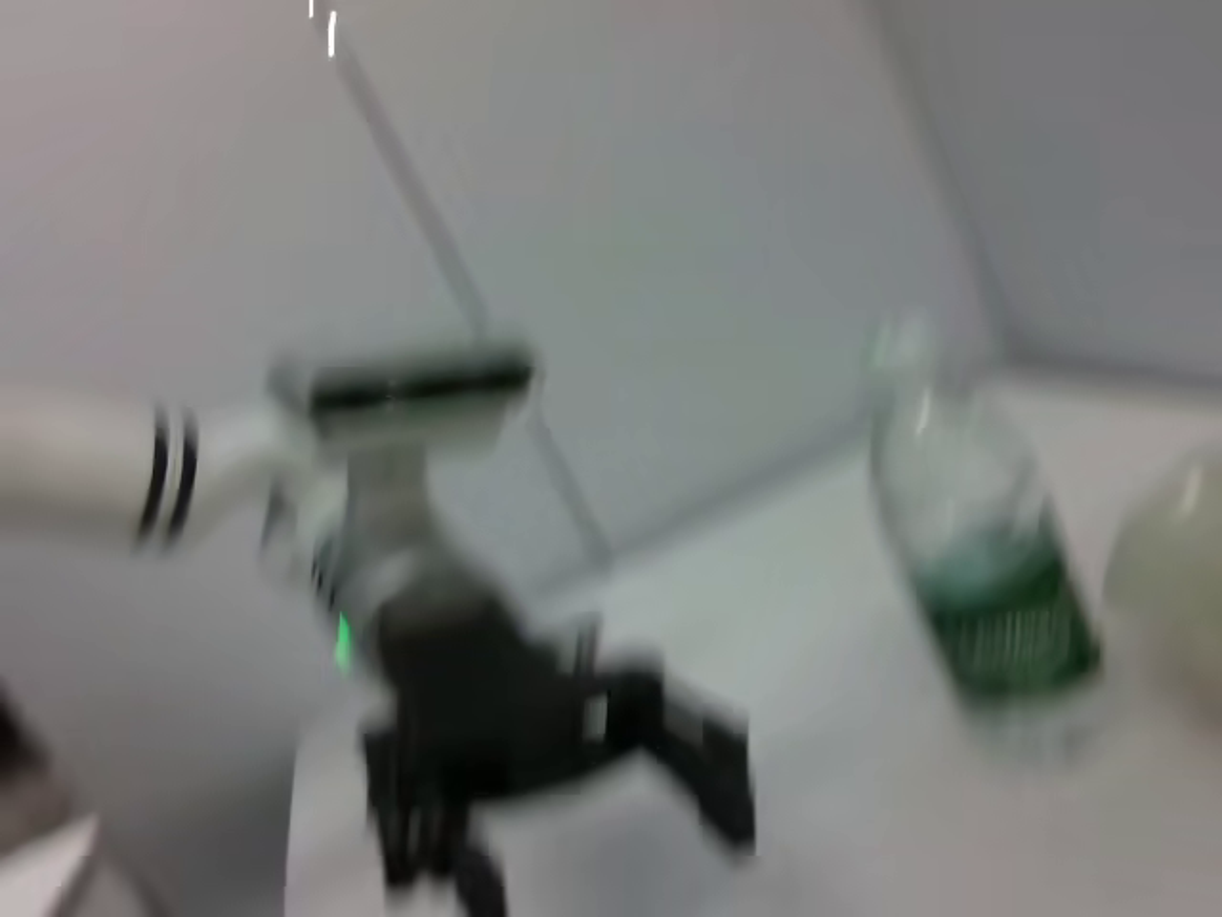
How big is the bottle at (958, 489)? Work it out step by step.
Real size ~ 16.8 cm
Edges: (903, 324), (1047, 751)
Size in pixels = sqrt((1047 - 903)**2 + (751 - 324)**2) = 451 px
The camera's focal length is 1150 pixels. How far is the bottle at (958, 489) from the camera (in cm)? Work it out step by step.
Distance from the camera = focal length * real size / size in pixels = 1150 * 16.8 / 451 = 42.8 cm
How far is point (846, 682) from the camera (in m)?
0.55
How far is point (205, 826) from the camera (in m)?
0.82
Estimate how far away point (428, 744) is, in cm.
37.1
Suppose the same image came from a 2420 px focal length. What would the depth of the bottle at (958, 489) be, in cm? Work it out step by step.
Distance from the camera = focal length * real size / size in pixels = 2420 * 16.8 / 451 = 90.1 cm
